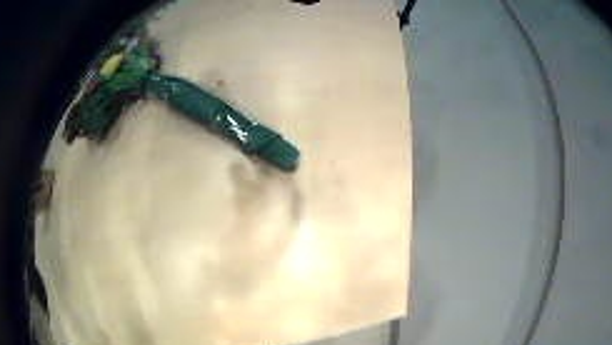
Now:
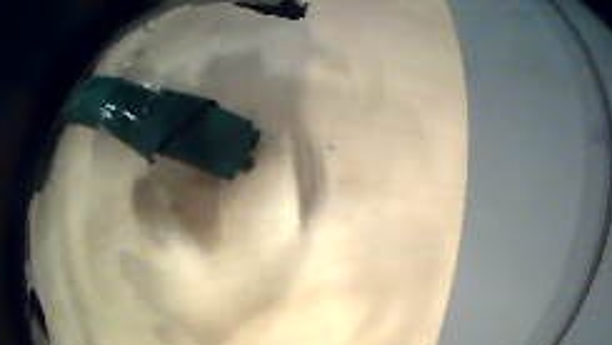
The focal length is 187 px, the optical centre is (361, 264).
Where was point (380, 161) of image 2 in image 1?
[355, 172]
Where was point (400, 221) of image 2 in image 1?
[367, 205]
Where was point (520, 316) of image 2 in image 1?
[495, 311]
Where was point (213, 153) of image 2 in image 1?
[279, 159]
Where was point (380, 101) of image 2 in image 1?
[355, 141]
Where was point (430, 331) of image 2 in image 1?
[397, 292]
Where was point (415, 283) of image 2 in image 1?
[380, 247]
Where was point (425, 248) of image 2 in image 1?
[385, 224]
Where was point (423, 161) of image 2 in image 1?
[380, 172]
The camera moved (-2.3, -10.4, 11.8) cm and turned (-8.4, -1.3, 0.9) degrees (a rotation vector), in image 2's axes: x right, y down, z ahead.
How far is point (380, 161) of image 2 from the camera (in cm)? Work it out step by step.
In image 1: (355, 172)
Lens distortion: too large to triangulate
Depth ≈ 14.4 cm
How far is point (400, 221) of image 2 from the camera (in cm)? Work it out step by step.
In image 1: (367, 205)
Lens distortion: small
Corrected for the turn = (367, 205) rotated by (8.4, 1.3, -0.9) degrees = (371, 173)
Parallax in y = 173 − 221 = -48 px
Pixels from centre = 173 − 264 = -91 px
Depth = (focal length × move down − pixels from centre × move ahead) / parallax = (187 × (-10.4) − (-91) × 11.8) / (-48) = (-1944.8 − (-1073.8)) / (-48) = -871 / (-48) = 18.1 cm
